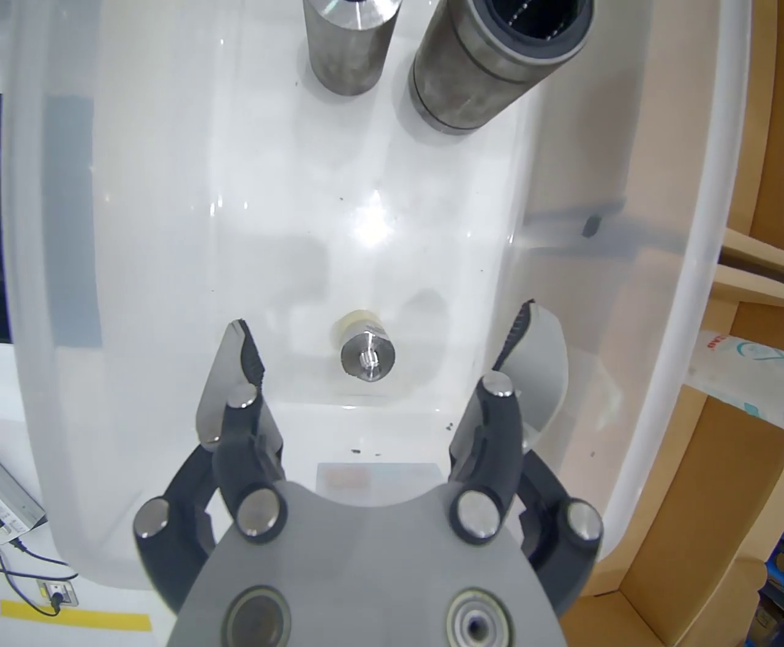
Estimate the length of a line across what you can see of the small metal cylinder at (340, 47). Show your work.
Actual span ≈ 3.4 cm
Opposite edges: (309, 47), (388, 47)
Span in the image = 388 - 309 = 79 px
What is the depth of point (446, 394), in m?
0.20
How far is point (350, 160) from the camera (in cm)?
15.7
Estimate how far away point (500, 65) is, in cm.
9.5
